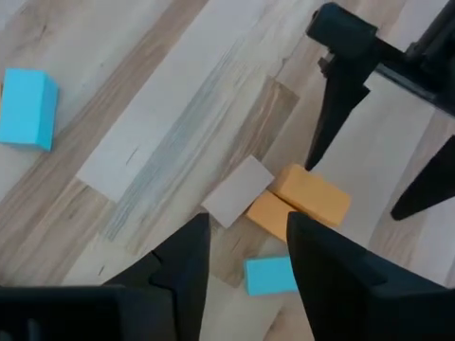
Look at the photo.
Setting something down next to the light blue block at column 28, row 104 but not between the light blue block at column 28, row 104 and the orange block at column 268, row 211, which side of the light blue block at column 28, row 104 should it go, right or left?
left
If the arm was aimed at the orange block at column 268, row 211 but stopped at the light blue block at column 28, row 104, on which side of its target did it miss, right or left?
left
